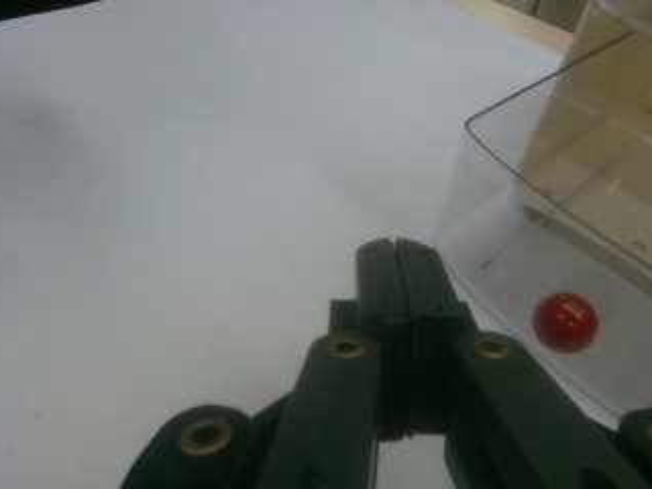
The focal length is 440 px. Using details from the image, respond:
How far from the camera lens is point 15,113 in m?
0.276

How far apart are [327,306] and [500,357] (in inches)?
5.14

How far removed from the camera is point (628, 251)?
19.0 centimetres

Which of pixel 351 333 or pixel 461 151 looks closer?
pixel 351 333

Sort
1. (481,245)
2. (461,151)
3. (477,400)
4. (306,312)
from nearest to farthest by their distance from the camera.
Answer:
(477,400) < (306,312) < (481,245) < (461,151)

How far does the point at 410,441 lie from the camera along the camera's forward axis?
0.159m

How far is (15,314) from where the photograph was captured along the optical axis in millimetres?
189

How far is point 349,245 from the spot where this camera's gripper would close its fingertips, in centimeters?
10.5

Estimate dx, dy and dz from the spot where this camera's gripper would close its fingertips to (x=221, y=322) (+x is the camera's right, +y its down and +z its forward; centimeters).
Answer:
(-5.9, 2.6, 7.7)

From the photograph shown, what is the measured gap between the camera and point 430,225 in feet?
0.740

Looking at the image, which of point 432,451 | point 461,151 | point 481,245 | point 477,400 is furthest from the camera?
point 461,151

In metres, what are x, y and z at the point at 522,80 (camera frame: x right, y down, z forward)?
(0.145, -0.121, 0.317)

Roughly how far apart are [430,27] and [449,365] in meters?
0.361

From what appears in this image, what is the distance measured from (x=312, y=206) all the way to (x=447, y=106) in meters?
0.129

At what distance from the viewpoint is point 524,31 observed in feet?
1.207

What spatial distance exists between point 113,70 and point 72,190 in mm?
118

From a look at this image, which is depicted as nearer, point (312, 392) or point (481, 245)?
point (312, 392)

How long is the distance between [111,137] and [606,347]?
0.279m

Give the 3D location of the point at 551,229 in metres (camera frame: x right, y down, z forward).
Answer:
(0.118, -0.008, 0.224)

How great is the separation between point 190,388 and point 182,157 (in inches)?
5.34

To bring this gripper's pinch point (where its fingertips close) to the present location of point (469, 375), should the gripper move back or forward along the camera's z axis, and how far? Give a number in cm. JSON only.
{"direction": "back", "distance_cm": 4.9}

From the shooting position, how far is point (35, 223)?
22.1cm

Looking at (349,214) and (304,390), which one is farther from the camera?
(349,214)

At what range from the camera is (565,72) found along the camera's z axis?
169mm

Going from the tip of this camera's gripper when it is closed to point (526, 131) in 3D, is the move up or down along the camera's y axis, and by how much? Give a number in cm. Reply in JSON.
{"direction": "up", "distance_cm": 5.8}

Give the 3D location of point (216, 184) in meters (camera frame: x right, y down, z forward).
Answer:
(-0.058, -0.032, 0.241)

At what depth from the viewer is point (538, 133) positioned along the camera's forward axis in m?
0.193
